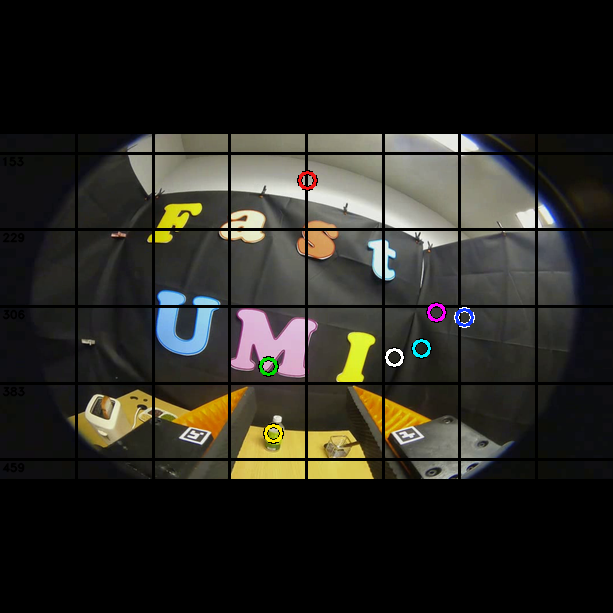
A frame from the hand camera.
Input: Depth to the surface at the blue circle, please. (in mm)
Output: about 685mm
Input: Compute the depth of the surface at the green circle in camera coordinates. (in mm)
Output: about 770mm
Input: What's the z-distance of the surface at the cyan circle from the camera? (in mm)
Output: about 864mm
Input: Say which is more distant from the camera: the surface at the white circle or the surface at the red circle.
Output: the surface at the red circle
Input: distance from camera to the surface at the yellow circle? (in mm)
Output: about 485mm
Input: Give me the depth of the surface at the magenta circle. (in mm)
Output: about 858mm
